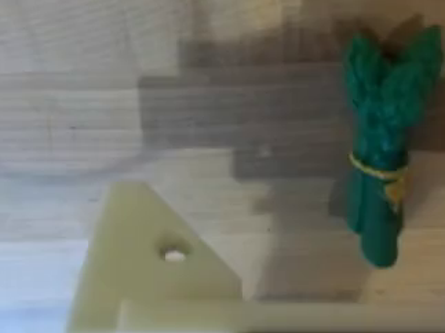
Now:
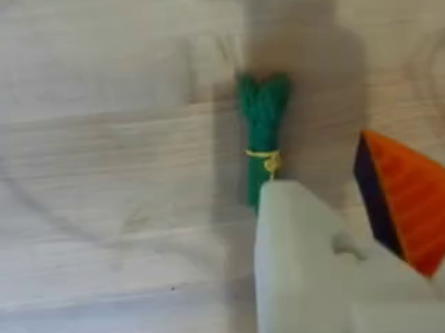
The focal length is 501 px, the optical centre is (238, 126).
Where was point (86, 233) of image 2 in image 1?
[28, 234]
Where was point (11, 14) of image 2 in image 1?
out of view
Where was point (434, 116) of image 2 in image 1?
out of view
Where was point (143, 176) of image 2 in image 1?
[112, 170]
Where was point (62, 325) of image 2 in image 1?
[12, 325]
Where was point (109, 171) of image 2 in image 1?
[54, 159]
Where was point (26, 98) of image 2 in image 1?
out of view
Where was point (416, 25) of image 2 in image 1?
out of view
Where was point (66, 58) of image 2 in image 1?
out of view
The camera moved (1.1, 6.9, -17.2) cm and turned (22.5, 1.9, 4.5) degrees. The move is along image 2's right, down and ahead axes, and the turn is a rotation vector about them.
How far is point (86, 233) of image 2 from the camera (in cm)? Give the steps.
Same point in image 1: (28, 234)
Lens distortion: small
With the camera's turn undone = (28, 234) rotated by (-22.5, -1.9, -4.5) degrees = (-16, 499)
Shift in y = 499 − 233 = 266 px
Pixels from centre = 499 − 126 = 373 px
Depth = (focal length × move down − pixels from centre × move ahead) ÷ shift = (501 × 6.9 − 373 × (-17.2)) ÷ 266 = (3456.9 − (-6415.6)) ÷ 266 = 9872.5 ÷ 266 = 37.1 cm
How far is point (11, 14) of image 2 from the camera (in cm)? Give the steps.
Same point in image 1: out of view, so can't triangulate
Depth ≈ 33.4 cm
